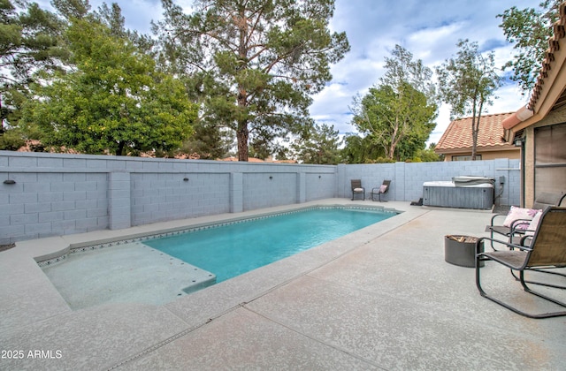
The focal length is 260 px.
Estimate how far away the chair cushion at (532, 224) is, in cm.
323.1
